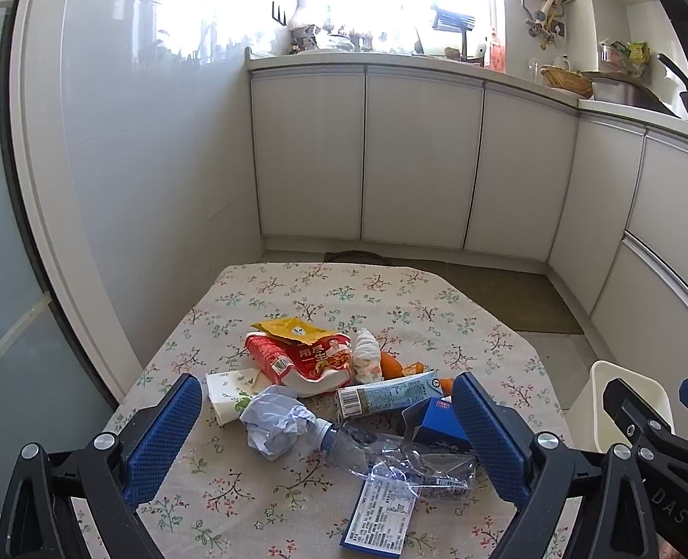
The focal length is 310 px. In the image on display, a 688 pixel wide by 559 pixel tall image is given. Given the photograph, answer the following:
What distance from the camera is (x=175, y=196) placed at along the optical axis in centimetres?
62.3

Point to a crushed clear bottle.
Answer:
(378, 457)

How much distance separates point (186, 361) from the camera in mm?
396

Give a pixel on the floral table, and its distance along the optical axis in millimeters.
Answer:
(328, 294), 535 millimeters

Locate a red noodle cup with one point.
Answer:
[301, 359]

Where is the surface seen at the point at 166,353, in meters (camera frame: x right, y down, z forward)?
(-0.272, 0.112, 0.405)

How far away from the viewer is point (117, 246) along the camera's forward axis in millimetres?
458

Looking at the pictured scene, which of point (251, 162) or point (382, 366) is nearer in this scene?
point (382, 366)

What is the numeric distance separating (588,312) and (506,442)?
1.045 m

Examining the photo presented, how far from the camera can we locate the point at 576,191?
0.858m

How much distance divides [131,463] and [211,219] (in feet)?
2.774

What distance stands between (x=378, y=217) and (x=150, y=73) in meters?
0.872

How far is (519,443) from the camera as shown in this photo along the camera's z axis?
6.6 cm

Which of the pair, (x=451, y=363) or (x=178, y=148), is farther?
(x=178, y=148)

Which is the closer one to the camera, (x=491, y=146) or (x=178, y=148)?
(x=178, y=148)

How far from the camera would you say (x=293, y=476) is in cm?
27.0

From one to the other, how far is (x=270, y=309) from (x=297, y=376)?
19.7 cm

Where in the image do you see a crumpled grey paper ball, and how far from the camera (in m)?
[275,423], 0.275 m

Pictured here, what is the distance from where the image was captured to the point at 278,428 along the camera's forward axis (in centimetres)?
25.5

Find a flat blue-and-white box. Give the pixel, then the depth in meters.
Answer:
(380, 515), 0.222 meters

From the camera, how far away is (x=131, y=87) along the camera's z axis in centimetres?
39.9

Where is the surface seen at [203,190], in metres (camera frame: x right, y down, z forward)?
(-0.375, -0.243, 0.742)
